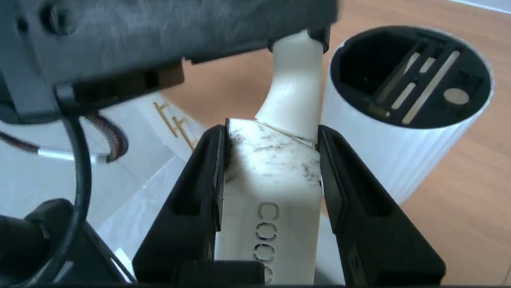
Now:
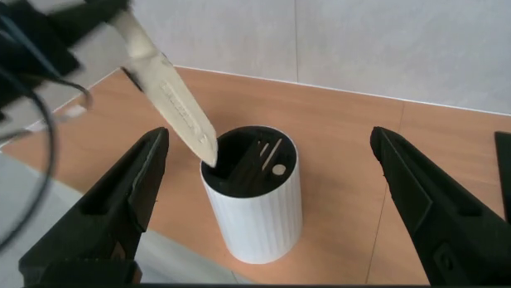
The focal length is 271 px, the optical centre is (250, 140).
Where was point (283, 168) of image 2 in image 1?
[464, 95]
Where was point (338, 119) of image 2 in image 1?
[486, 50]
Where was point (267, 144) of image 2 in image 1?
[432, 58]
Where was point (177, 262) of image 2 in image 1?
hidden
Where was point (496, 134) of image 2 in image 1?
out of view
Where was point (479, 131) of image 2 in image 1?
out of view
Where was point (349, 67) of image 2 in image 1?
out of view
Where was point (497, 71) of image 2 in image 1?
out of view
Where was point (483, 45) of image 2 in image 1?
out of view
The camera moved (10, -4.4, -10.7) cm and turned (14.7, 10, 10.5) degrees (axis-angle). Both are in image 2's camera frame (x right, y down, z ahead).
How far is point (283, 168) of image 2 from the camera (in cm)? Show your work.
Match in image 1: (464, 95)
Lens distortion: small
Without the rotation = (464, 95) rotated by (-14.7, -10, -10.5) degrees = (388, 136)
Disparity in x = 388 − 283 = 105 px
Pixels from centre = 388 − 250 = 138 px
Depth = (focal length × move right − pixels from centre × move ahead) ÷ disparity = (271 × 10 − 138 × (-10.7)) ÷ 105 = (2710 − (-1476.6)) ÷ 105 = 4186.6 ÷ 105 = 39.9 cm
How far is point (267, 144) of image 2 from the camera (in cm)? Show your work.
Match in image 1: (432, 58)
Lens distortion: small
Without the rotation = (432, 58) rotated by (-14.7, -10, -10.5) degrees = (354, 110)
Disparity in x = 354 − 267 = 87 px
Pixels from centre = 354 − 250 = 104 px
Depth = (focal length × move right − pixels from centre × move ahead) ÷ disparity = (271 × 10 − 104 × (-10.7)) ÷ 87 = (2710 − (-1112.8)) ÷ 87 = 3822.8 ÷ 87 = 43.9 cm
